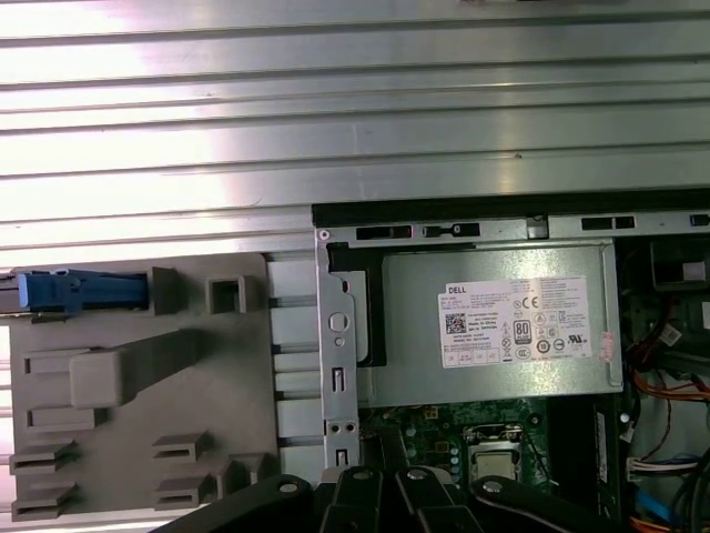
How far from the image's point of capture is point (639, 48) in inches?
15.49

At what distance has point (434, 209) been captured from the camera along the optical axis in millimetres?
212

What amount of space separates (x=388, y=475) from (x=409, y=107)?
1.104 feet

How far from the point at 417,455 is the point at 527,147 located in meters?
0.282

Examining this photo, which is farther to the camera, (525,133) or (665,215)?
(525,133)

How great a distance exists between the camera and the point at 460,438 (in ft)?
1.170

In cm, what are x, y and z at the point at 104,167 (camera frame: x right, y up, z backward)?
(-21.8, 9.1, -37.8)

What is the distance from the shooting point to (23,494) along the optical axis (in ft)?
1.159

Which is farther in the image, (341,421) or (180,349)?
(180,349)

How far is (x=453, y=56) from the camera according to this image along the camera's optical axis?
0.389 m

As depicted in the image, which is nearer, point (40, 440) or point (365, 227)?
point (365, 227)

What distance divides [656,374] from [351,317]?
29.6 cm

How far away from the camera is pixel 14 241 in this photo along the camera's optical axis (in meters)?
0.375

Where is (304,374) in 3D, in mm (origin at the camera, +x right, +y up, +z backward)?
(-44, -88, -376)

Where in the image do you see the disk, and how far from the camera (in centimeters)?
(83, 290), 25.6 centimeters

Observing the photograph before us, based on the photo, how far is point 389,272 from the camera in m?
0.220

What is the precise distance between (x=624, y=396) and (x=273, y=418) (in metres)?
0.290

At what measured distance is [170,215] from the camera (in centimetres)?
37.8
